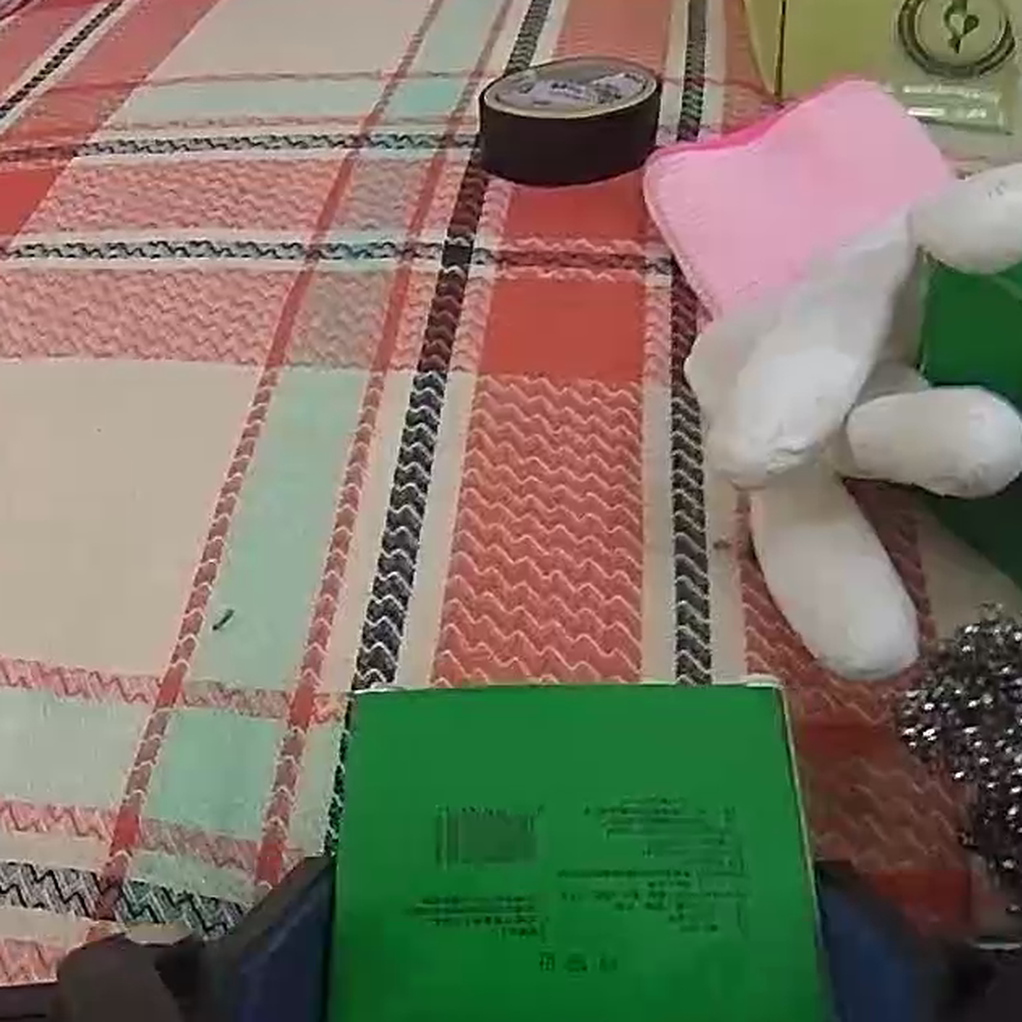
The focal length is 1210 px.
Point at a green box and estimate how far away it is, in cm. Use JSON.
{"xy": [577, 954], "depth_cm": 12.8}
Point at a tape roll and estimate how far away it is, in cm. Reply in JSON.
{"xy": [569, 120], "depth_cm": 27.0}
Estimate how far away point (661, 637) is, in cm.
19.7
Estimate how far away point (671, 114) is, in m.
0.306
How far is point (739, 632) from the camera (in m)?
0.198
